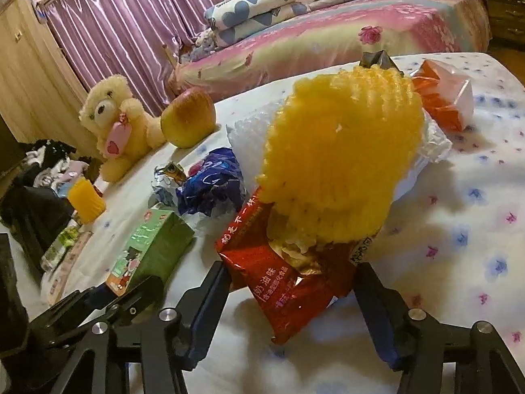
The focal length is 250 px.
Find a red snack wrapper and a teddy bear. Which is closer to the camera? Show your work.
Red snack wrapper: pixel (290, 298), depth: about 10.1 cm
Teddy bear: pixel (115, 116), depth: about 39.7 cm
Comparison: 10.1 < 39.7
Closer: red snack wrapper
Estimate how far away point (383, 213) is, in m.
0.11
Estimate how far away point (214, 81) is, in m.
1.19
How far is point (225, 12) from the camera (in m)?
1.29
